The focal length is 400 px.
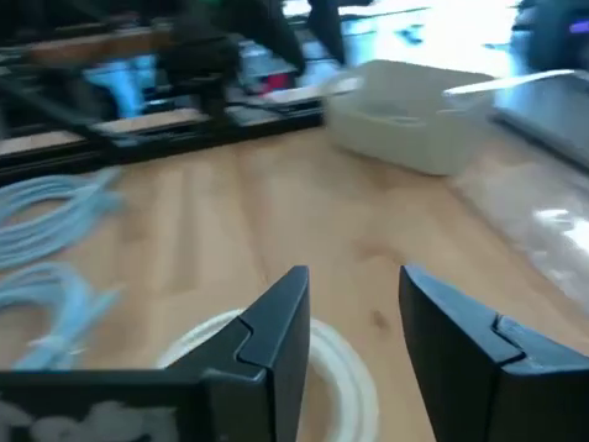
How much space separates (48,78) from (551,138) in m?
1.651

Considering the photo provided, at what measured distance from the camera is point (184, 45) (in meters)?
0.503

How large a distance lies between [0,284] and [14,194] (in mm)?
180

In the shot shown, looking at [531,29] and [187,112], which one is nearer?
[187,112]

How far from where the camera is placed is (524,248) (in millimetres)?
335

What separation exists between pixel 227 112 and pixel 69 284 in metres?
0.324

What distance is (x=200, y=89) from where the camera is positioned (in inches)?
21.62

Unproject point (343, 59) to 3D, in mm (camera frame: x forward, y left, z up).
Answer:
(256, -32, 104)

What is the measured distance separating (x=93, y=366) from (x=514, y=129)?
0.526 meters

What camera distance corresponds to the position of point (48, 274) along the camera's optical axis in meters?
0.367

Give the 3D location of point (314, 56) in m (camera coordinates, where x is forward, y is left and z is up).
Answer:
(0.278, -0.014, 0.115)

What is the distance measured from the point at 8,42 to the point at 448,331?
1836 mm

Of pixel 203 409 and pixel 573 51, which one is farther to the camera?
pixel 573 51

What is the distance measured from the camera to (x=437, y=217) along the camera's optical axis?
386mm

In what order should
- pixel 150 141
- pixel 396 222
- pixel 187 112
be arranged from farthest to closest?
pixel 187 112
pixel 150 141
pixel 396 222

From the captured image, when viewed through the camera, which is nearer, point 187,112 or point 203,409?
point 203,409

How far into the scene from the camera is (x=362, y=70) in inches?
22.23

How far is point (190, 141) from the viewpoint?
1.855 feet

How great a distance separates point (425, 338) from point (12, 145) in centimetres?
72.1

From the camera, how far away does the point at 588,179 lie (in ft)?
1.308

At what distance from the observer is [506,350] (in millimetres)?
62

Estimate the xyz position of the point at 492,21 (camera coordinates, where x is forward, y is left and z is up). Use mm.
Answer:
(3850, -1982, 2000)

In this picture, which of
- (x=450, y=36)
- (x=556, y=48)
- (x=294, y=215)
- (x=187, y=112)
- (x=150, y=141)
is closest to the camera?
(x=294, y=215)
